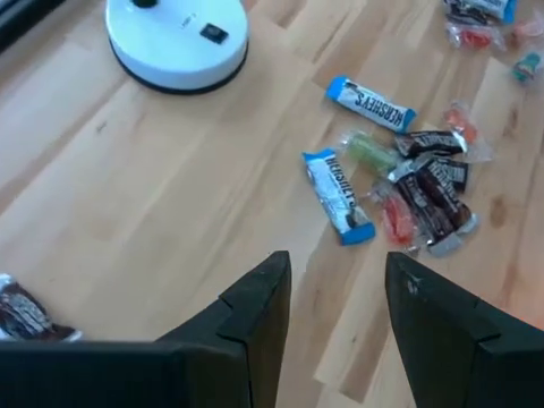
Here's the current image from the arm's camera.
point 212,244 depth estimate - 0.310 meters
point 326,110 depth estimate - 0.371 meters
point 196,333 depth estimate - 0.062 meters
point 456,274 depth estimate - 0.328 meters
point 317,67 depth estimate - 0.389 meters
